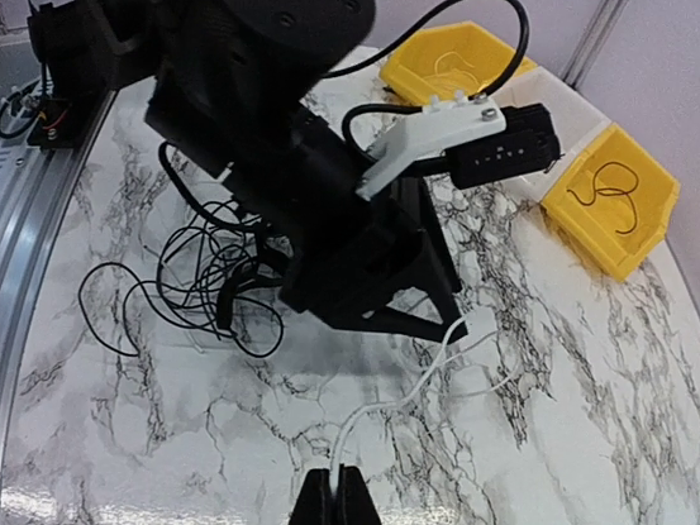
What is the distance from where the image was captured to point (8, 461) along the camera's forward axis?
0.708ft

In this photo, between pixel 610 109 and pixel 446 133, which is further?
pixel 610 109

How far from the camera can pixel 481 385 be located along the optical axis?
32.5 centimetres

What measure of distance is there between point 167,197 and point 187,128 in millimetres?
214

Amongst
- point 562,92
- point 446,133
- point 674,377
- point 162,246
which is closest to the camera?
point 446,133

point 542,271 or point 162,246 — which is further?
point 542,271

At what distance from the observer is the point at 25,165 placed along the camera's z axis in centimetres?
35.9

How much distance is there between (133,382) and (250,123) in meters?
0.212

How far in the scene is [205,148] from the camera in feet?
0.593

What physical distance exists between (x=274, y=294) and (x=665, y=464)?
397mm

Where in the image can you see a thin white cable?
(413,394)

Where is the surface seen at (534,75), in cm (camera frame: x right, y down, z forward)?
(23.7, -23.7, 48.8)

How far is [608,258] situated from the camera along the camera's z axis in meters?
0.389

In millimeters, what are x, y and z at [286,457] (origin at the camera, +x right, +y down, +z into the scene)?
(-41, 129, 268)

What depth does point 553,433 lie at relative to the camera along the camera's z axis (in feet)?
1.022

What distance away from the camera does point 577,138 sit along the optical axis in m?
0.505

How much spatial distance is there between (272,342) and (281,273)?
0.177 ft

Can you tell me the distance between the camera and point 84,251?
320mm
